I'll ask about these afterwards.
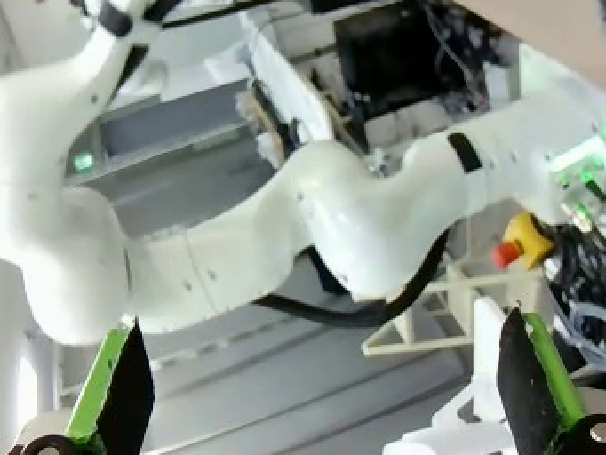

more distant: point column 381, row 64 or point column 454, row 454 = Point column 381, row 64
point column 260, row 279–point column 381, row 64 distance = 2.2 metres
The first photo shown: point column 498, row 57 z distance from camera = 2.4 metres
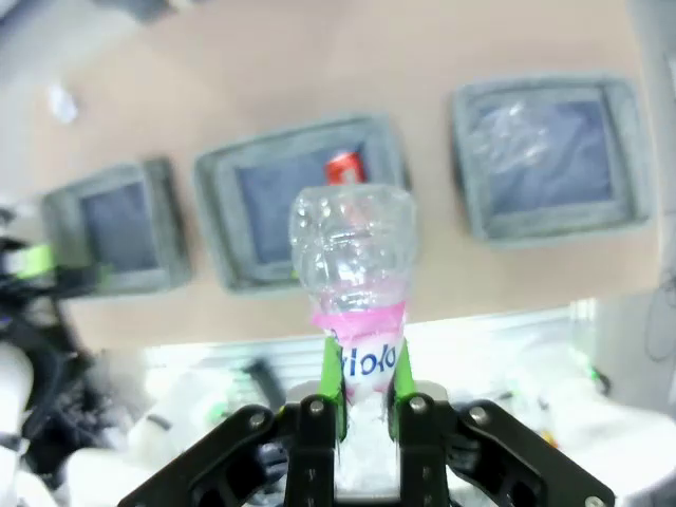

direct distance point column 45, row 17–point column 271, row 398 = 2.3 metres
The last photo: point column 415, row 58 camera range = 0.5 metres
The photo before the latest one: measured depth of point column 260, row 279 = 0.8 metres
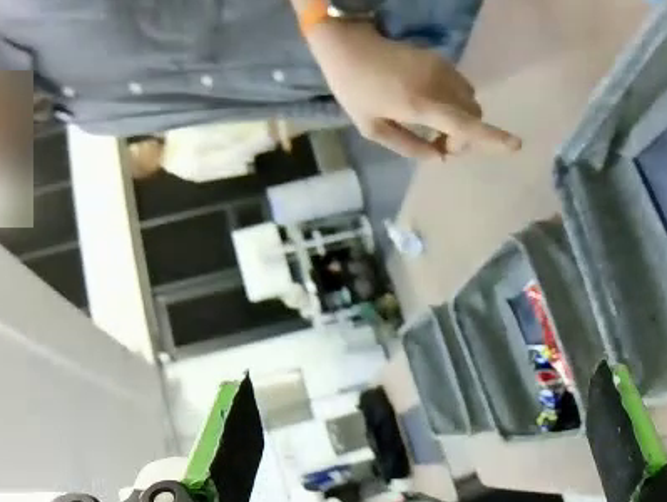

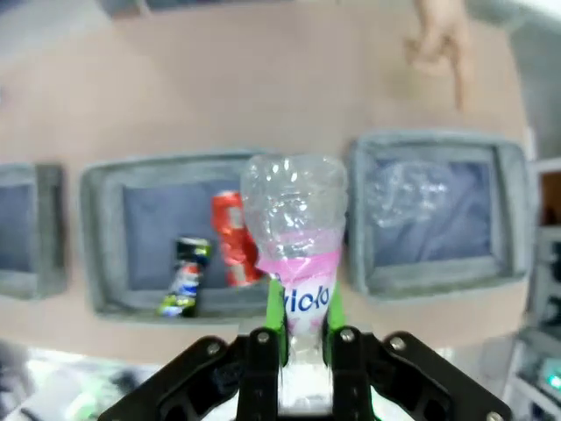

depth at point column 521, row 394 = 1.3 metres
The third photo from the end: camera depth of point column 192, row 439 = 0.8 metres
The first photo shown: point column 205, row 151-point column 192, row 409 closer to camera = Point column 192, row 409
